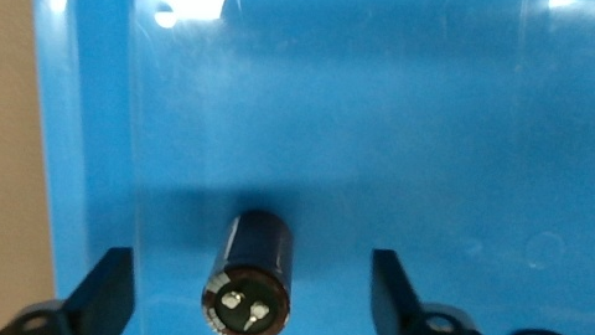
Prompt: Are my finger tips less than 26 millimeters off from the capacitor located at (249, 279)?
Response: yes

